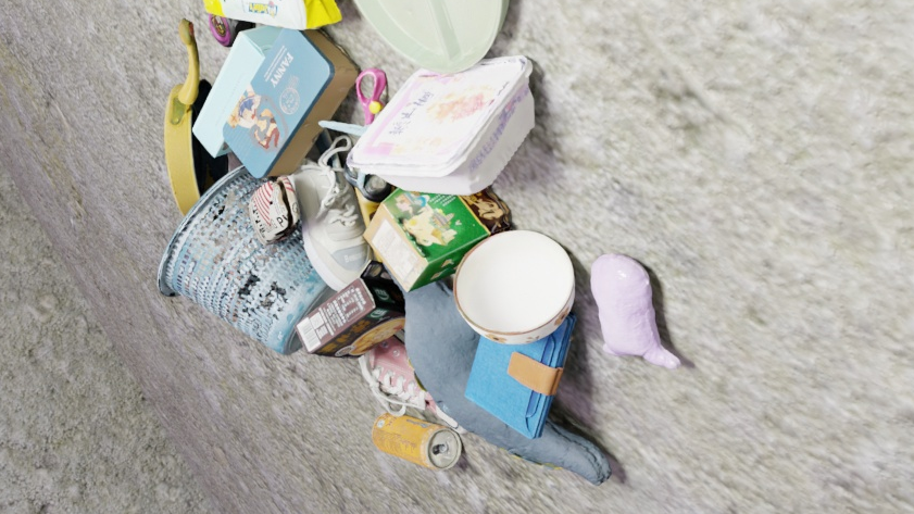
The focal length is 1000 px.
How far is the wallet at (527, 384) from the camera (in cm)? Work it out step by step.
Endpoints: (568, 315), (533, 438)
True size ≈ 13.0 cm
Size in pixels = √((568 - 533)² + (438 - 315)²) = 128 px
Depth = focal length × true size / size in pixels = 1000 × 13.0 / 128 = 101.6 cm
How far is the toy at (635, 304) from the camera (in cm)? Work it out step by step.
Endpoints: (612, 253), (653, 364)
True size ≈ 10.4 cm
Size in pixels = √((653 - 612)² + (364 - 253)²) = 118 px
Depth = focal length × true size / size in pixels = 1000 × 10.4 / 118 = 88.1 cm
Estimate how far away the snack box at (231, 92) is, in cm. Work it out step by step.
Endpoints: (263, 26), (208, 153)
True size ≈ 16.5 cm
Size in pixels = √((263 - 208)² + (153 - 26)²) = 138 px
Depth = focal length × true size / size in pixels = 1000 × 16.5 / 138 = 119.6 cm
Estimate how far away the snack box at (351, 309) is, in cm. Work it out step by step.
Endpoints: (308, 352), (394, 282)
True size ≈ 13.0 cm
Size in pixels = √((394 - 308)² + (352 - 282)²) = 111 px
Depth = focal length × true size / size in pixels = 1000 × 13.0 / 111 = 117.1 cm
